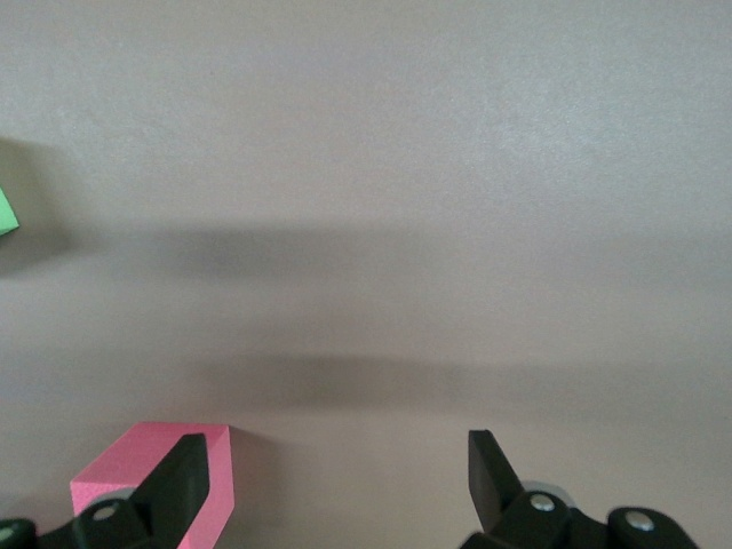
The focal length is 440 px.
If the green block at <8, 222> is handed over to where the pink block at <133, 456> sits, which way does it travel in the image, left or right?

right

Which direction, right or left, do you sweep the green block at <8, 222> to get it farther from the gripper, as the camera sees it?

left

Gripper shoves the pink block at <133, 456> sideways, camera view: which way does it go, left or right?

left

